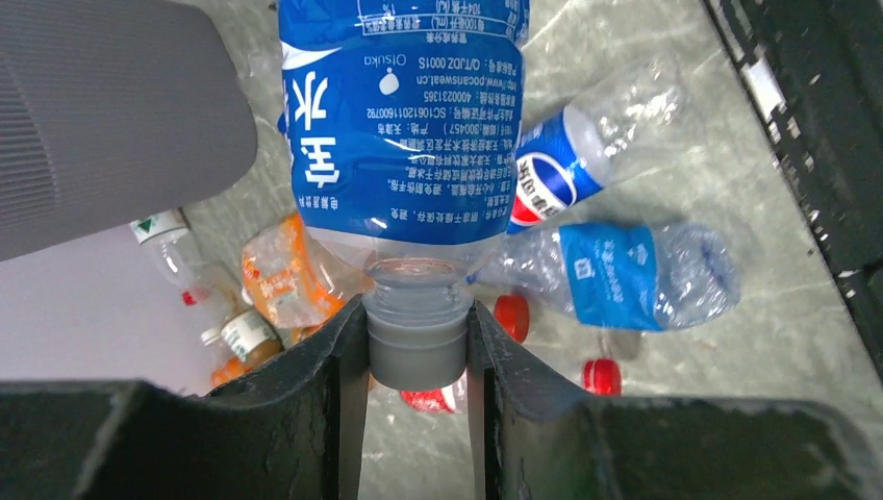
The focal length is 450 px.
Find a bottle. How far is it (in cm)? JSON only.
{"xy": [572, 158], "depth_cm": 27.2}
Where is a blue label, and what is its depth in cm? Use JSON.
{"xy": [608, 250], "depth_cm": 28.9}
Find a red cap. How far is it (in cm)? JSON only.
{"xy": [602, 377], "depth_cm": 32.2}
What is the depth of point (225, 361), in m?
0.617
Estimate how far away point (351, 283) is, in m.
0.424
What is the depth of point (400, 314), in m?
0.118
